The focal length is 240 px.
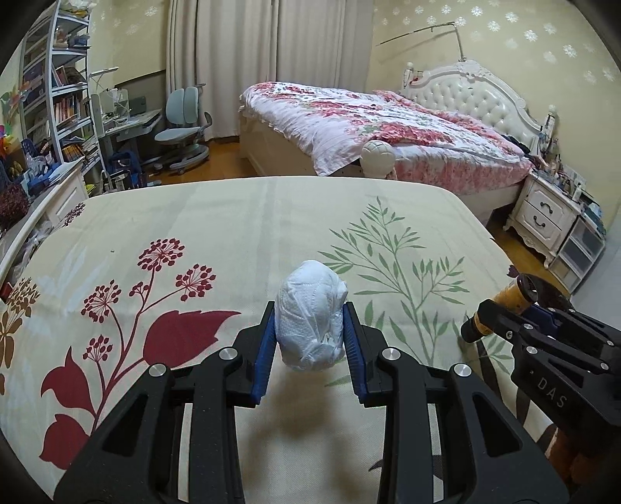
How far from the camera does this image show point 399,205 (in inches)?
12.48

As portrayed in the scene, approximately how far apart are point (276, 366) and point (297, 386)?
2.0 cm

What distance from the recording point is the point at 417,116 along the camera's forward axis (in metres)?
1.142

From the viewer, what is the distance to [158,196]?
0.312 m

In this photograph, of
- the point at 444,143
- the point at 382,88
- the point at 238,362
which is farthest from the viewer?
the point at 382,88

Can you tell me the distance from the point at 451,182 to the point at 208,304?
3.084ft

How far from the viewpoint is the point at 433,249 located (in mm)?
249

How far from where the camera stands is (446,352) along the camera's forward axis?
155mm

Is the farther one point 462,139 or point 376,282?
point 462,139

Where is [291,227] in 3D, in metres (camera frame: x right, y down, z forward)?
(-0.022, -0.025, 0.262)

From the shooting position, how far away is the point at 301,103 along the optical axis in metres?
1.038

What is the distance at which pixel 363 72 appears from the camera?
2.516 metres

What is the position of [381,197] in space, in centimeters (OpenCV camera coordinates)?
(10.1, -7.7, 33.1)

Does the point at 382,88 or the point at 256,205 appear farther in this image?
the point at 382,88

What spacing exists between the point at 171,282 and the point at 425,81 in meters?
3.044

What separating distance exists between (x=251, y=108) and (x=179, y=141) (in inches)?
35.02

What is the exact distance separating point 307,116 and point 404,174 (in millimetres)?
438

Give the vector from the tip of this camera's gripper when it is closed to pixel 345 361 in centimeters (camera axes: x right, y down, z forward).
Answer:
(2.4, 4.2, 2.1)

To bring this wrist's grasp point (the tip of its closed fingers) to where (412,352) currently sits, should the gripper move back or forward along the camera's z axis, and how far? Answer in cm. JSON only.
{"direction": "forward", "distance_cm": 2.5}

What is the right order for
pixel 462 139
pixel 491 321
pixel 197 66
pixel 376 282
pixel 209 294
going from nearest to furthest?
pixel 491 321, pixel 209 294, pixel 376 282, pixel 462 139, pixel 197 66

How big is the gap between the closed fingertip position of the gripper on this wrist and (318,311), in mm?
33

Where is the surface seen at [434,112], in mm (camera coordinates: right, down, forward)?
(1068, -1205, 1631)

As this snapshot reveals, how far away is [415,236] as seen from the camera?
26.5 centimetres

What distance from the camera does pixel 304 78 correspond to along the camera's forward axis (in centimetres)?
231.7

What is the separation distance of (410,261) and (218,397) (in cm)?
22.2

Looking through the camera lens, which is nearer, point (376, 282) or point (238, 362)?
point (238, 362)

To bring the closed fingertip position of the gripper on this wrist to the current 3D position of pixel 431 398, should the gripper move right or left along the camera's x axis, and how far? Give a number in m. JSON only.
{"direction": "right", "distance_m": 0.040}
